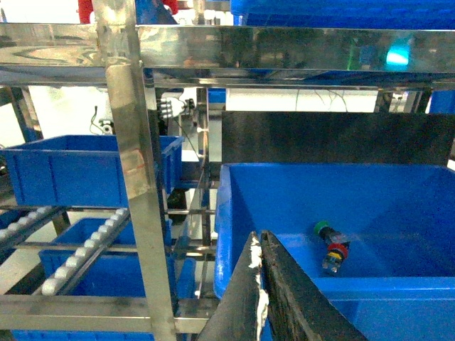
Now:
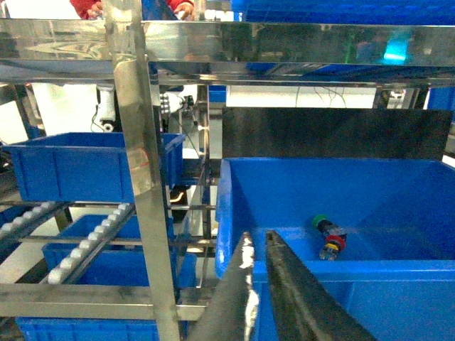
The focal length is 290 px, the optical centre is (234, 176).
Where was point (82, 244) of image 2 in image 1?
[78, 251]
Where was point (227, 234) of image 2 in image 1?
[227, 244]
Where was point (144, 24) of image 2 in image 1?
[139, 28]
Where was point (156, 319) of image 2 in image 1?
[154, 332]
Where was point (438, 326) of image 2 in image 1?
out of view
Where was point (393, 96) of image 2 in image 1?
[394, 97]
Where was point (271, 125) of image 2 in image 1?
[271, 129]
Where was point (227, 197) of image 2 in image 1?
[226, 205]
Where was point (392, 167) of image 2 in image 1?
[396, 172]
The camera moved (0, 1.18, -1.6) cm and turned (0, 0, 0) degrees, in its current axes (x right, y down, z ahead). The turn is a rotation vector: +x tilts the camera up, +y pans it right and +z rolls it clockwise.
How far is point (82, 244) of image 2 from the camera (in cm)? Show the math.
Same point in image 1: (78, 251)
Lens distortion: small
With the camera's turn undone = (78, 251) rotated by (0, 0, 0) degrees = (78, 251)
Shift in y = 251 - 244 = 7 px, too small to triangulate
Depth by eye ~ 62.2 cm
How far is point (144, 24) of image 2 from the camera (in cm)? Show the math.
Same point in image 1: (139, 28)
Lens distortion: small
With the camera's turn undone = (139, 28) rotated by (0, 0, 0) degrees = (139, 28)
Shift in x = 139 - 144 = -5 px, too small to triangulate
Depth by eye ~ 27.1 cm
